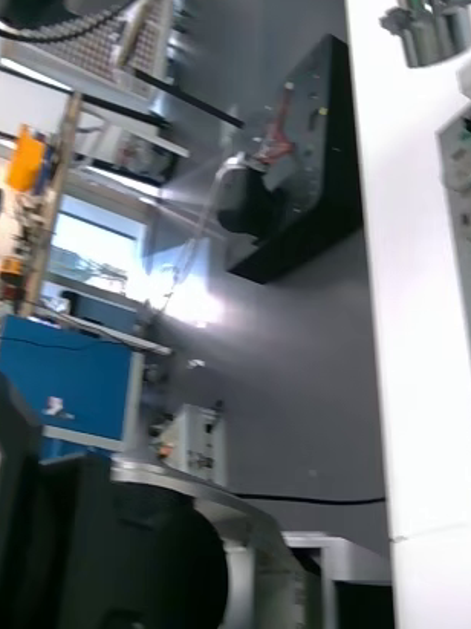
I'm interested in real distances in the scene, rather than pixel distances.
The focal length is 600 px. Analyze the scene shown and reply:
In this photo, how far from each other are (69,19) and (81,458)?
0.299 metres

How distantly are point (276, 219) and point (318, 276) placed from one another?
9.33 inches

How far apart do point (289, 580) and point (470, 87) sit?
572mm

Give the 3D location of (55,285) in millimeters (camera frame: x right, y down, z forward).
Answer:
(-1011, -160, 3409)

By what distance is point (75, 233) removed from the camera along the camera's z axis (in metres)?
3.980

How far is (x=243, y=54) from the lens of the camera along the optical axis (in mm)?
3169

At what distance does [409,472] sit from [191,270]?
2682mm

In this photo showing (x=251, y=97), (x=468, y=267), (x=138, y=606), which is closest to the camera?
(x=468, y=267)

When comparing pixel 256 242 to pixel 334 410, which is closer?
pixel 334 410

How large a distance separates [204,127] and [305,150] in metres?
1.589

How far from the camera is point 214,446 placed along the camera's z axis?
2.187 metres

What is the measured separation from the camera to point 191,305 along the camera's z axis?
2900 millimetres

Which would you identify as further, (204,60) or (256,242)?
(204,60)

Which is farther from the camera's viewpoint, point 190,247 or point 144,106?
point 144,106

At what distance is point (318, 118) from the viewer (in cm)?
199.7

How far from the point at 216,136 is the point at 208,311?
107.1cm

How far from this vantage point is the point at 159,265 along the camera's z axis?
345.1cm

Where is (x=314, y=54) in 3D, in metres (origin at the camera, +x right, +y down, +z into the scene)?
(0.279, -0.916, 2.191)

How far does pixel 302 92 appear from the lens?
7.111 feet

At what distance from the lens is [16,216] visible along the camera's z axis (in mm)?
3415

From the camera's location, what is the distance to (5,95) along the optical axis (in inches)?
152.41

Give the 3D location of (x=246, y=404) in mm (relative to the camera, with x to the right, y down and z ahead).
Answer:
(41, 327, 2157)

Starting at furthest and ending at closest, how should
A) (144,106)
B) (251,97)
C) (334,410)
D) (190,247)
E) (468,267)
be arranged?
(144,106) > (190,247) > (251,97) > (334,410) > (468,267)
